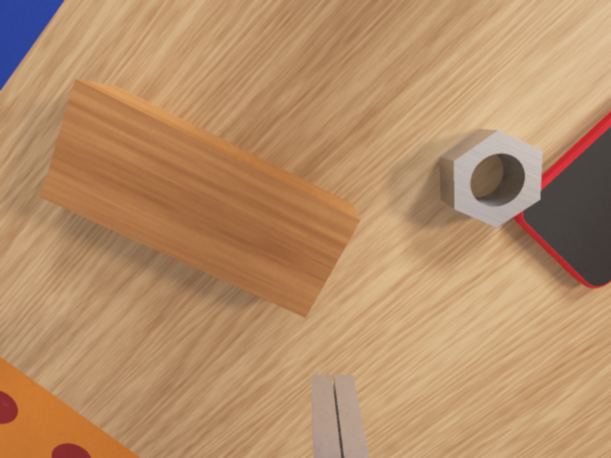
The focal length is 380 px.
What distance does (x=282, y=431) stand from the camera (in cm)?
23.8

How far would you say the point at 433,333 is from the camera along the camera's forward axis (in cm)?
21.5

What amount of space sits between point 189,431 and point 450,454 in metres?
0.167

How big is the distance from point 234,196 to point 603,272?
19.1 centimetres

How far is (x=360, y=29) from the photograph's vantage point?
0.564ft

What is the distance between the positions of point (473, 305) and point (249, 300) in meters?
0.125

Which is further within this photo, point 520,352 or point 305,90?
point 520,352

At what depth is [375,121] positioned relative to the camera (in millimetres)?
183

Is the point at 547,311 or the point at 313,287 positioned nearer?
the point at 313,287

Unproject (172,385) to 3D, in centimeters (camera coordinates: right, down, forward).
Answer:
(-8.1, 9.6, 23.0)

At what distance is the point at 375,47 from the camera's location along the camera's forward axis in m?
0.174

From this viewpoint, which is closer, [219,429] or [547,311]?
[547,311]

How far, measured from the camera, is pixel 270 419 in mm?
235

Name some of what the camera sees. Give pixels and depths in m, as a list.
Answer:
- nut (512,183): 0.179 m
- block (196,197): 0.164 m

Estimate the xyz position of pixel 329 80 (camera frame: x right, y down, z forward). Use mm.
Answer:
(12, -70, 178)

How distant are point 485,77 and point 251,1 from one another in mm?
113

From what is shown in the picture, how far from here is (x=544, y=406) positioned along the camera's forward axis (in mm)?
228

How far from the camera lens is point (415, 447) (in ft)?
0.784
